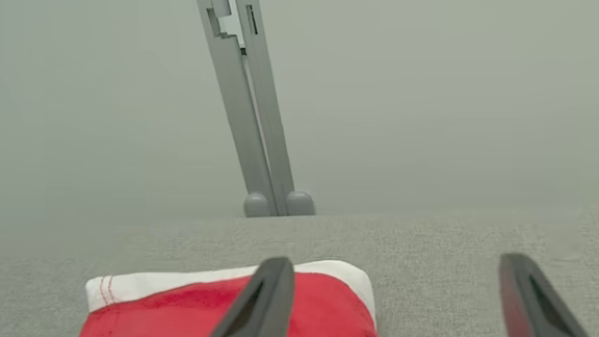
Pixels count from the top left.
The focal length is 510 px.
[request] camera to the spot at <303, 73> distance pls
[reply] 71.8 cm.
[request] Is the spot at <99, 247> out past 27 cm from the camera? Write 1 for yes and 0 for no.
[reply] 1
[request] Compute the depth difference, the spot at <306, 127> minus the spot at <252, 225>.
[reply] 30.4 cm.
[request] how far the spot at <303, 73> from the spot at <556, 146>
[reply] 36.6 cm.
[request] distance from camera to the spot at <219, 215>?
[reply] 83.1 cm.
